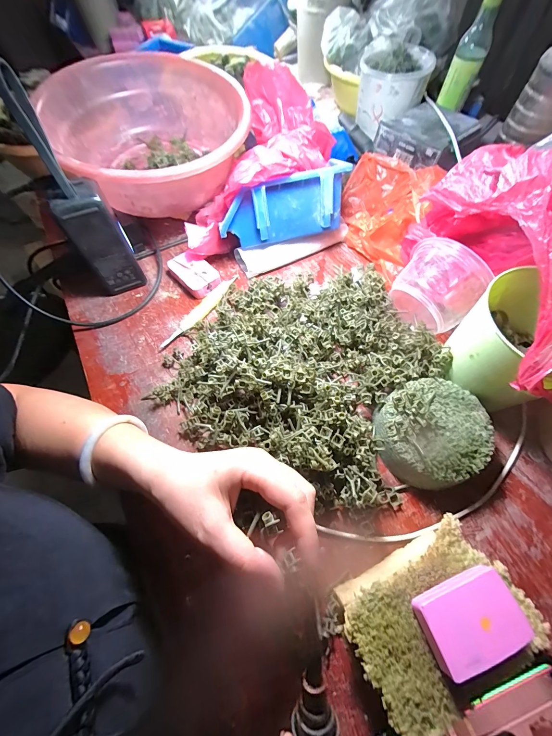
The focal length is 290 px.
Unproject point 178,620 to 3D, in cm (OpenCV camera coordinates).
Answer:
(-8.6, 22.2, 25.3)

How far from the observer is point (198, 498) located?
0.638 feet

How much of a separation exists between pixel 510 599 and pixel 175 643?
26.6 centimetres

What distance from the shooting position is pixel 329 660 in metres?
0.24

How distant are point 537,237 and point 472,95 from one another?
1.950 ft

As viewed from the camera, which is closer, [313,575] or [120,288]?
[313,575]

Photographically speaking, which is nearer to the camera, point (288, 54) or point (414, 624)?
point (414, 624)

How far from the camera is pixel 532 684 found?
0.704 ft

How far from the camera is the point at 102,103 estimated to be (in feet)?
1.34

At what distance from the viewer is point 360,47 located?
564 millimetres

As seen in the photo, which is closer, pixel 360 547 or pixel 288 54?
pixel 360 547

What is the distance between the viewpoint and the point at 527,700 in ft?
0.69

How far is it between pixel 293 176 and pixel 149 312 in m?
0.26

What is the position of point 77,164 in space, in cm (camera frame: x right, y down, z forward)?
(-21.1, -21.7, 30.6)

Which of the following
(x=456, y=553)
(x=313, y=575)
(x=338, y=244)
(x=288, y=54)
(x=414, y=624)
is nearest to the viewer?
(x=414, y=624)

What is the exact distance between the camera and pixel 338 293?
1.233ft

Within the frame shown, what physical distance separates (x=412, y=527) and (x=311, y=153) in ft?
1.45

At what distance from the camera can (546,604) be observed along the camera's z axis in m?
0.25

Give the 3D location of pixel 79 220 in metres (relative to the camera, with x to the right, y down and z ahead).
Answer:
(-0.211, -0.158, 0.308)

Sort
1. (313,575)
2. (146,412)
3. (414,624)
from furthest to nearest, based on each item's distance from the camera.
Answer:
(146,412), (313,575), (414,624)

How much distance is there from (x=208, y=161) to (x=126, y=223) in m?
0.16

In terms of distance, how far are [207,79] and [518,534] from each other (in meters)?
0.67

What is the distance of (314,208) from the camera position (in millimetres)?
387
